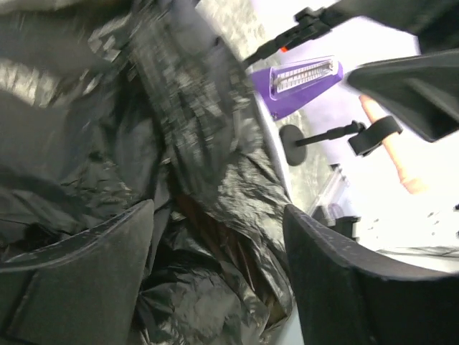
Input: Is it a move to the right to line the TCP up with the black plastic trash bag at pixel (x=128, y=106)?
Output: no
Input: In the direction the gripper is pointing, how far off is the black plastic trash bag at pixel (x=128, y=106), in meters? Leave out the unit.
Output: 0.044
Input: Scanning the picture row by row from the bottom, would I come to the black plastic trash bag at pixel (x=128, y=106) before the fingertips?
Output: no
